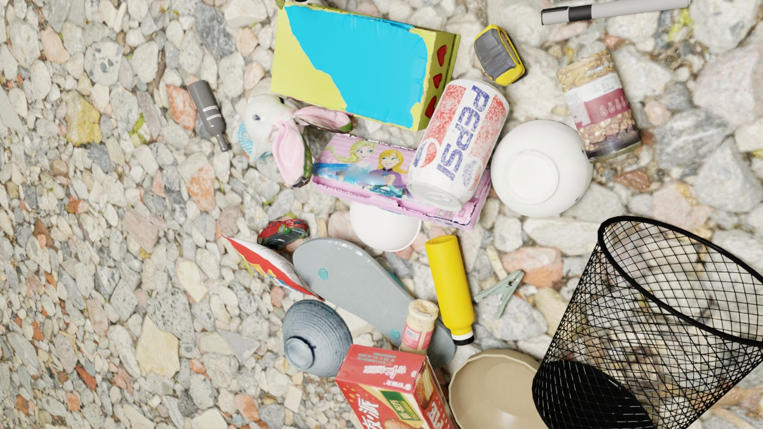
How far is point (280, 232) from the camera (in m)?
0.82
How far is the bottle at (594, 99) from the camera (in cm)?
57.4
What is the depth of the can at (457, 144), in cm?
61.8
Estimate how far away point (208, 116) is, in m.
0.84
